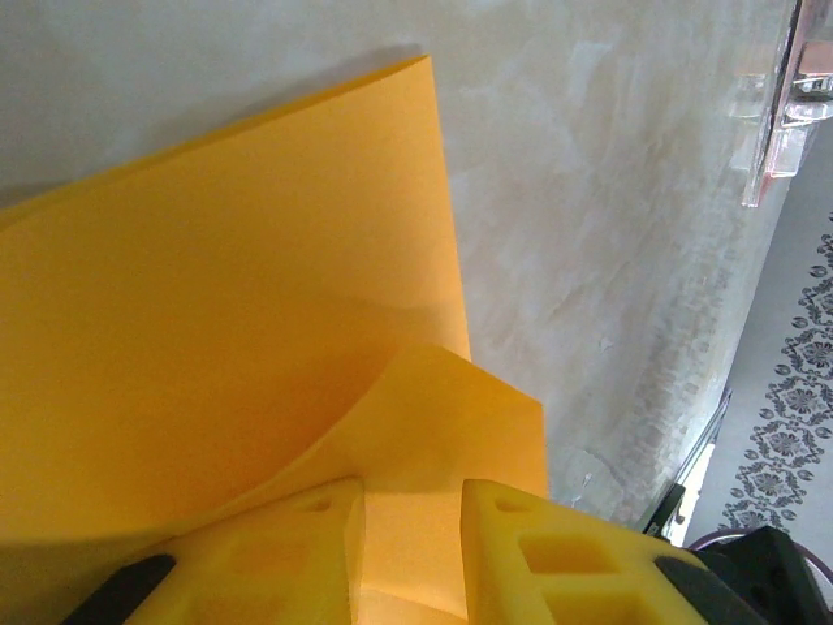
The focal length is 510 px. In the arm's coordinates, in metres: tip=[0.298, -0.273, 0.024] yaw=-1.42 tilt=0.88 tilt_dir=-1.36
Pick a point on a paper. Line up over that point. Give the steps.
Paper: pixel (262, 300)
Spot straight below the gripper: (395, 493)
Gap right in the image: about -0.021 m
Gap up in the image: about 0.044 m
Image right, in the arm's axes = (cos(yaw), sin(yaw)) = (cos(-1.42), sin(-1.42)) = (0.150, -0.989)
Image up, in the arm's axes = (-sin(yaw), cos(yaw)) = (0.989, 0.150)
Move = gap right * image right + gap up * image up = -0.021 * (0.150, -0.989) + 0.044 * (0.989, 0.150) = (0.040, 0.027) m
New position = tip + move = (0.298, -0.273) + (0.040, 0.027) = (0.338, -0.246) m
Distance to move = sqrt(0.040^2 + 0.027^2) = 0.048 m
Lined up already (within 0.02 m)? 0.048 >= 0.02, so no
